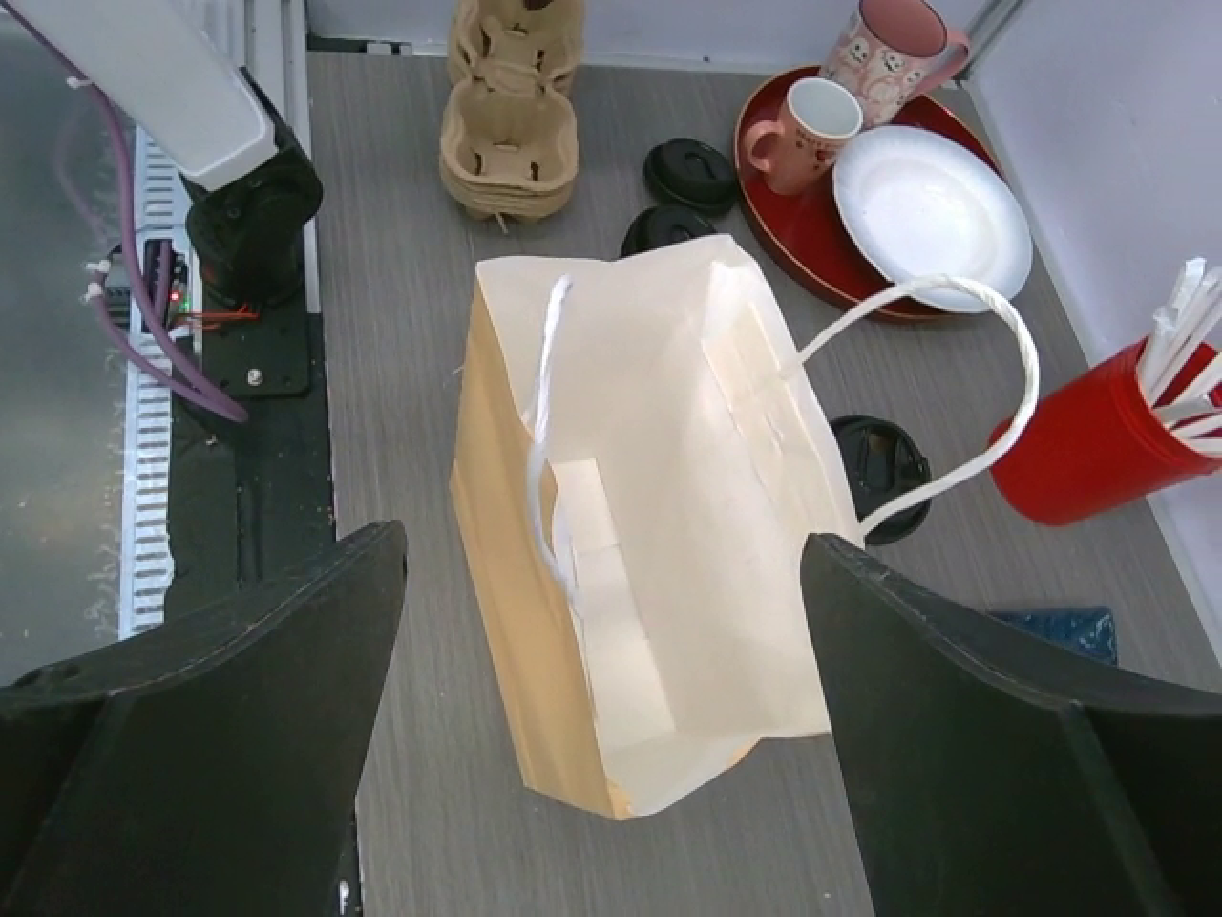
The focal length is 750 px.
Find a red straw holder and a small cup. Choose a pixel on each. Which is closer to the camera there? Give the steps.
Red straw holder: at (1093, 449), depth ≈ 55.8 cm
Small cup: at (821, 115), depth ≈ 66.0 cm
Depths: 55.8 < 66.0
Closer to the camera: red straw holder
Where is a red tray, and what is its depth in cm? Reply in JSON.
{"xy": [799, 230], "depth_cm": 69.6}
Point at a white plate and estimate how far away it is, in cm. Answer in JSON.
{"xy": [923, 205], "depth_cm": 71.6}
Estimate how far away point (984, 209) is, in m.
0.722
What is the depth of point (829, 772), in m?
0.523
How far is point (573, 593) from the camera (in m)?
0.259
